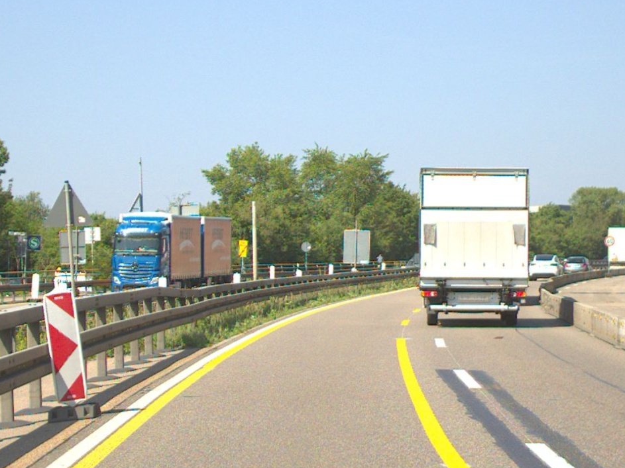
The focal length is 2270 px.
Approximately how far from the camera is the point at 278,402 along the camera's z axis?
22830mm

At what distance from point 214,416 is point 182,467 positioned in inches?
192

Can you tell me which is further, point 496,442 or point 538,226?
point 538,226

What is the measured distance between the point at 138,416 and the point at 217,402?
1.95 m

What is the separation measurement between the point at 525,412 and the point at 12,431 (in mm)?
4796

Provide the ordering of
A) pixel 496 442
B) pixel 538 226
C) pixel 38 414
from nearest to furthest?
pixel 496 442
pixel 38 414
pixel 538 226

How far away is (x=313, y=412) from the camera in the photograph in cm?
2135

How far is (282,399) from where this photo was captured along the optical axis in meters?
23.2

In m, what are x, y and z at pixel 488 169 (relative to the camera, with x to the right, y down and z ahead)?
(3.68, -1.34, 47.43)

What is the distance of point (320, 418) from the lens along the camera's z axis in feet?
68.4

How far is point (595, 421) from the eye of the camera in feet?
67.3

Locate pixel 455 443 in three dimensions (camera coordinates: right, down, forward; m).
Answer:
(1.14, 1.66, 18.09)

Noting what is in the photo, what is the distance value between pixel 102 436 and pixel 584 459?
4.10 meters

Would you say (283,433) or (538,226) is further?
(538,226)

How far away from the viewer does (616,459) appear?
16753 mm

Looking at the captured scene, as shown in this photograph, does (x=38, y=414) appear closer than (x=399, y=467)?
No

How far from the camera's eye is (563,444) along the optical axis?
1805cm

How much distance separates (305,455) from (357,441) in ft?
4.38

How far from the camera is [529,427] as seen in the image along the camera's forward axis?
1982 cm

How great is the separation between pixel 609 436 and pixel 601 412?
258 cm

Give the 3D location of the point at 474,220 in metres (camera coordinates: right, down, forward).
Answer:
(3.38, -0.28, 47.38)

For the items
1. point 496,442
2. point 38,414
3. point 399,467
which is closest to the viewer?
point 399,467

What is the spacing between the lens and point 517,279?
4734cm
